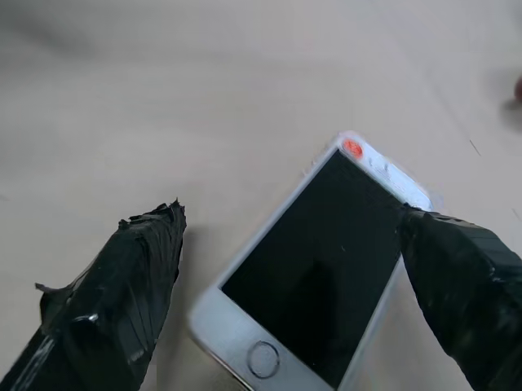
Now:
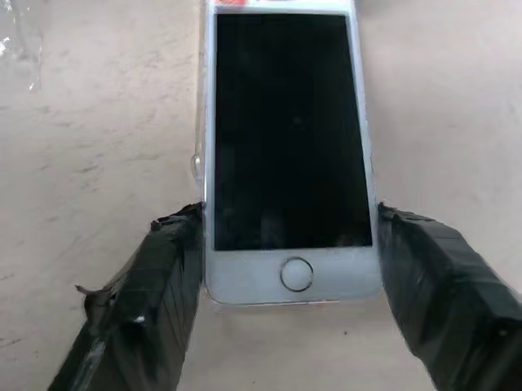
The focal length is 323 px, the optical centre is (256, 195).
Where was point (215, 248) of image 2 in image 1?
moved
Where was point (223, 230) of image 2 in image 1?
moved
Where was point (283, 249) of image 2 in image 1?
moved
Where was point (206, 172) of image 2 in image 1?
moved
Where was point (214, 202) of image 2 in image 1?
moved
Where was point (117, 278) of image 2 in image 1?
on the gripper
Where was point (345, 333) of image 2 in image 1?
out of view
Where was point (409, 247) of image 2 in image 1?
on the gripper
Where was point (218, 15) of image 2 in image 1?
moved
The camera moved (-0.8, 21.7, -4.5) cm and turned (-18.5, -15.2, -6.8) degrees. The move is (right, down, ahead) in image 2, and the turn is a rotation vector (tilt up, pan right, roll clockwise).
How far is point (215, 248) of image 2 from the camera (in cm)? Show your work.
Match in image 1: it moved, so can't triangulate
Depth ≈ 9.8 cm
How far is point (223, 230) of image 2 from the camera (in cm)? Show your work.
Match in image 1: it moved, so can't triangulate
Depth ≈ 9.9 cm
